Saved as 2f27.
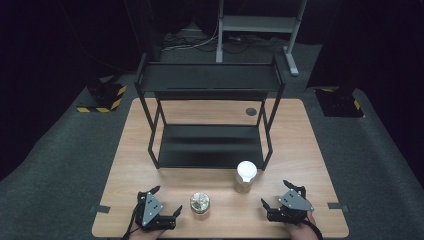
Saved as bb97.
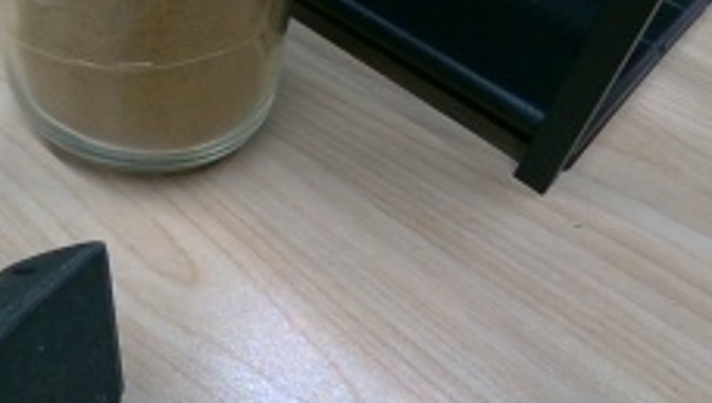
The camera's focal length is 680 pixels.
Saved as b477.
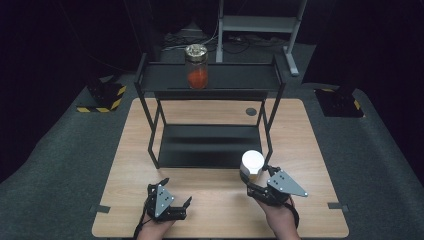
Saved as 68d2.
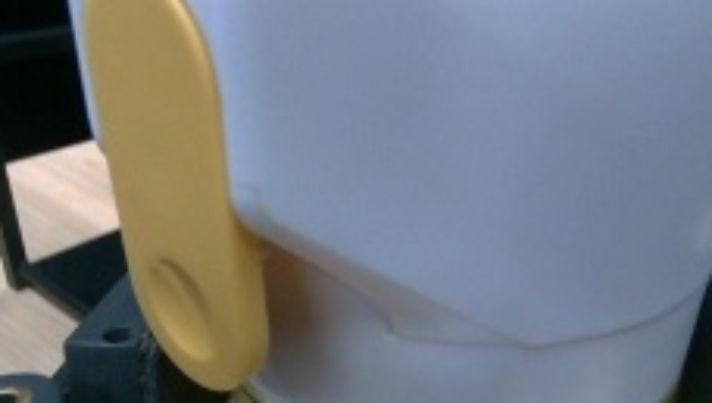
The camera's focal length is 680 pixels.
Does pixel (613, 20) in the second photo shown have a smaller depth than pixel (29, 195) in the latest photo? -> yes
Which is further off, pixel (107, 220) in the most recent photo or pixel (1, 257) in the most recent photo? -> pixel (107, 220) in the most recent photo
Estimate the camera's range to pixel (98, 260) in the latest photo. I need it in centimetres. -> about 25.0 centimetres
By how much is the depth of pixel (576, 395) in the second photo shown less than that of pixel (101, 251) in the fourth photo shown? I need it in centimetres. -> 15.5 centimetres
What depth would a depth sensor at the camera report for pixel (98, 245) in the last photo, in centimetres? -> about 26.0 centimetres
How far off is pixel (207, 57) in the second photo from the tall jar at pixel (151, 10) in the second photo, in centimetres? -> about 1.1 centimetres
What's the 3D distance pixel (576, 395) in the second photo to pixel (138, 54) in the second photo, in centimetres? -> about 7.9 centimetres
